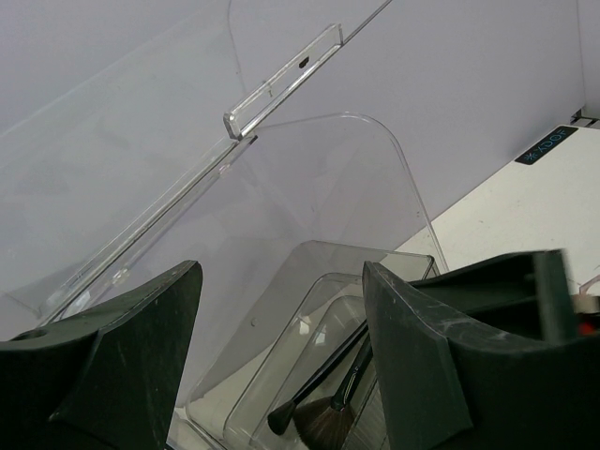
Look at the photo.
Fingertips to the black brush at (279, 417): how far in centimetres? 25.7 centimetres
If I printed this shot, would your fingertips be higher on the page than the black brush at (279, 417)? yes
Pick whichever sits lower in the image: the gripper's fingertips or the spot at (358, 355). the spot at (358, 355)
